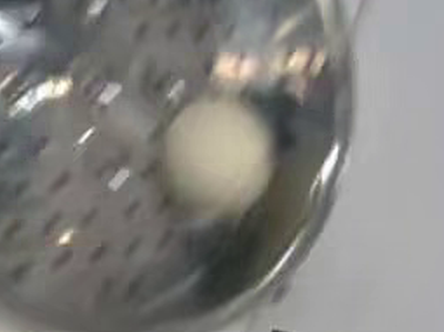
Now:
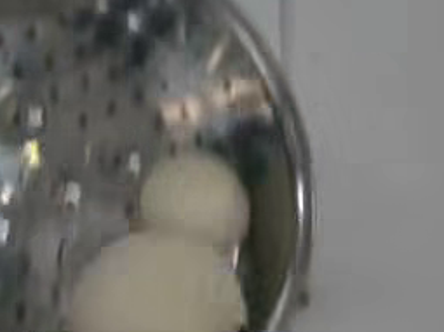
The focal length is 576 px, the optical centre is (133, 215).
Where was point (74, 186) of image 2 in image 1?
[113, 88]
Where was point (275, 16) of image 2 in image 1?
[351, 12]
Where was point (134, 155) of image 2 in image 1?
[179, 84]
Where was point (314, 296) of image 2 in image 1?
[294, 286]
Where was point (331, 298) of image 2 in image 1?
[310, 295]
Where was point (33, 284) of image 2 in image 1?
[43, 168]
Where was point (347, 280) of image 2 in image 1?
[331, 284]
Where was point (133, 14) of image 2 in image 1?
out of view
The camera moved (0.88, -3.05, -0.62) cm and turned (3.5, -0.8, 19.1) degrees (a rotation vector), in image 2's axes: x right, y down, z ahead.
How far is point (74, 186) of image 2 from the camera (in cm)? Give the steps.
Match in image 1: (113, 88)
Lens distortion: small
Corrected for the turn = (113, 88) rotated by (-3.5, 0.8, -19.1) degrees = (87, 136)
Parallax in y = 136 - 186 = -50 px
Pixels from centre = 136 - 215 = -79 px
Depth = (focal length * move down - pixels from centre * move ahead) / parallax = (576 * (-3.05) - (-79) * (-0.62)) / (-50) = (-1756.8 - 48.98) / (-50) = -1805.78 / (-50) = 36.1 cm
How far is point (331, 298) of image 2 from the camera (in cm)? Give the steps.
Match in image 1: (310, 295)
Lens distortion: small
Corrected for the turn = (310, 295) rotated by (-3.5, 0.8, -19.1) degrees = (343, 266)
Parallax in y = 266 - 298 = -32 px
Pixels from centre = 266 - 215 = 51 px
Depth = (focal length * move down - pixels from centre * move ahead) / parallax = (576 * (-3.05) - 51 * (-0.62)) / (-32) = (-1756.8 - (-31.62)) / (-32) = -1725.18 / (-32) = 53.9 cm
